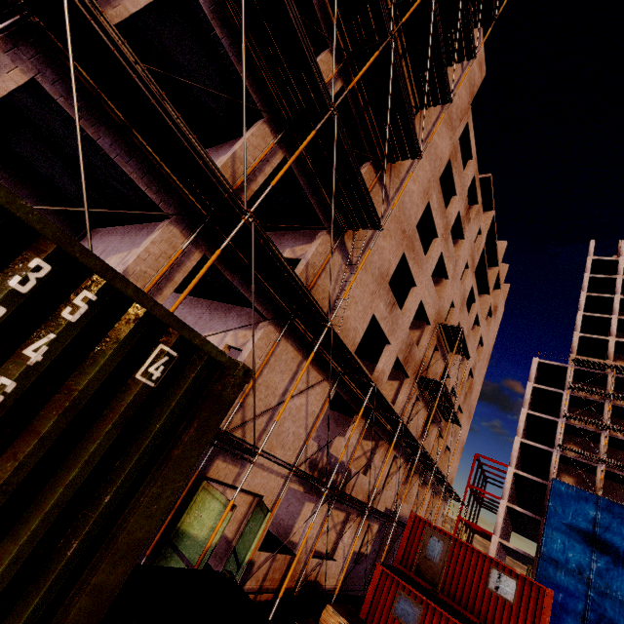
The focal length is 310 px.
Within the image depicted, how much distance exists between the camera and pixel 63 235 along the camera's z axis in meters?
1.47

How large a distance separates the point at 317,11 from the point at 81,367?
12.3m

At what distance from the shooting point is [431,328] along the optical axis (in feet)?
68.3

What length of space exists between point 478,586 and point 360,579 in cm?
663

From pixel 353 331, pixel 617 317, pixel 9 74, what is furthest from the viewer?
pixel 617 317

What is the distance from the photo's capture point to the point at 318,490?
13078 millimetres

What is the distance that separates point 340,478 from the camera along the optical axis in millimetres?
14367

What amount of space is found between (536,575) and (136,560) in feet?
149

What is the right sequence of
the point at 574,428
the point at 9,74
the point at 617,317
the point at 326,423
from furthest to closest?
the point at 617,317, the point at 574,428, the point at 326,423, the point at 9,74

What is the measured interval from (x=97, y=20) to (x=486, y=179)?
3108 centimetres

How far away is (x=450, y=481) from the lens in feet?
103

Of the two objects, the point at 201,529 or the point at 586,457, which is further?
the point at 586,457

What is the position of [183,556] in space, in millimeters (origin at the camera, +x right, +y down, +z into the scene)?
(-3154, 6009, 7676)

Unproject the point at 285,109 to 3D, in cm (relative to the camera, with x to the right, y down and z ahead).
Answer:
(-75, -566, 873)

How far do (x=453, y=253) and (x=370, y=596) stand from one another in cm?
2009

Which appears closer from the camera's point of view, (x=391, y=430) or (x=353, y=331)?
(x=353, y=331)

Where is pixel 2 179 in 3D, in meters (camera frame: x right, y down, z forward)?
(-10.37, -4.43, 10.45)

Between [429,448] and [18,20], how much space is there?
28113mm

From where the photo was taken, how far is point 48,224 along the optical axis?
143 centimetres

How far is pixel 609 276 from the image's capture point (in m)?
51.1

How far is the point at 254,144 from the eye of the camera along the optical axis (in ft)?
27.5

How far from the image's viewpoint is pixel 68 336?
1538 millimetres

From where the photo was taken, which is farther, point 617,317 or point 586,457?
point 617,317
